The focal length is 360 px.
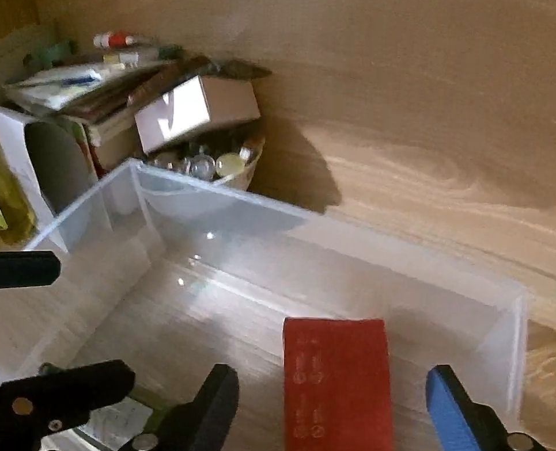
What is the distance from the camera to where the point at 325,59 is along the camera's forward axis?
9.62 inches

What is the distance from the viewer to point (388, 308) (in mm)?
192

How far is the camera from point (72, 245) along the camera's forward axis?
20.1cm

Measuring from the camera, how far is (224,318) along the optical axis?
22.5 cm

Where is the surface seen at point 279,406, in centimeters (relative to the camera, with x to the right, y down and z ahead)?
(-0.2, 9.9, 17.7)

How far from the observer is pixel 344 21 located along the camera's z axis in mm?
220

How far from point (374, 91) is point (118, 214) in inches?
7.85

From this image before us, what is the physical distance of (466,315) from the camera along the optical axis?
0.539ft

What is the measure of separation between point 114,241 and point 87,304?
0.047m

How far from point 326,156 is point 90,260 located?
0.652ft

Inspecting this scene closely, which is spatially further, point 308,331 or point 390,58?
point 390,58

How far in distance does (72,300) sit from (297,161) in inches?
8.29

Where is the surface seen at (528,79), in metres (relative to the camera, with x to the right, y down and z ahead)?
(0.154, -0.104, 0.176)

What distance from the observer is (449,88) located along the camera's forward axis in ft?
0.692

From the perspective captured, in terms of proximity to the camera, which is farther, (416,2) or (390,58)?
(390,58)

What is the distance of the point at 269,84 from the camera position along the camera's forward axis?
0.914ft

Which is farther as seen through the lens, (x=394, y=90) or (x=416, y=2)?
(x=394, y=90)

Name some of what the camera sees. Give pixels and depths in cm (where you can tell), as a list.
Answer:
- red packet [337, 432]: 14.6 cm
- clear plastic bin [510, 340]
